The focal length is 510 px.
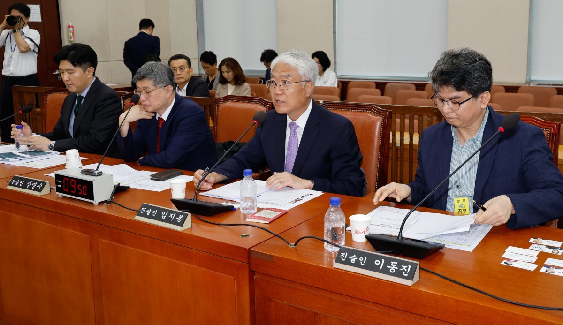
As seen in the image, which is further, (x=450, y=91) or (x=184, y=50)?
(x=184, y=50)

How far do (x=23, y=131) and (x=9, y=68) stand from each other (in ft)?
10.7

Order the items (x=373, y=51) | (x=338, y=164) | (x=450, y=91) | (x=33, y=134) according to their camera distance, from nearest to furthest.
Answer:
1. (x=450, y=91)
2. (x=338, y=164)
3. (x=33, y=134)
4. (x=373, y=51)

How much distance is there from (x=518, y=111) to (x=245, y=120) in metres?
1.78

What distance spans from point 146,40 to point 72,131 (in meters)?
4.46

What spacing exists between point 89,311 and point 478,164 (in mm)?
1566

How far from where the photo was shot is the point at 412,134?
3234 mm

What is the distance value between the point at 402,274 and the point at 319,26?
743 centimetres

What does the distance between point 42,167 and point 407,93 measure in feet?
13.8

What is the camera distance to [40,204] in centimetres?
208

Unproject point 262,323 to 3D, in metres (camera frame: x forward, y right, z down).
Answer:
(1.49, -0.05, 0.47)

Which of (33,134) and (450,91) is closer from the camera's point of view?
(450,91)

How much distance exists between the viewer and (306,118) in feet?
7.72

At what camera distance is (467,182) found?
1884mm

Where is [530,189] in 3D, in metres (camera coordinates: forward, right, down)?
(1.74, 0.85, 0.09)

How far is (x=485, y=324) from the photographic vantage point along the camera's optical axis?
111cm

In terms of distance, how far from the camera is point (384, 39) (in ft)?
25.8

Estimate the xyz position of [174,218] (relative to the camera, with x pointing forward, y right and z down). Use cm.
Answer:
(168, -35, 18)

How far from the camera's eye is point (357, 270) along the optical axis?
1.28m

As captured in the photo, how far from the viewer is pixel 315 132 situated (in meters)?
2.29

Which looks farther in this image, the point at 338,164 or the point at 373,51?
the point at 373,51

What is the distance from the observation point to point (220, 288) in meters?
1.55

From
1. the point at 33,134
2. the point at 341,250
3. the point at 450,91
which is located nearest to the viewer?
the point at 341,250
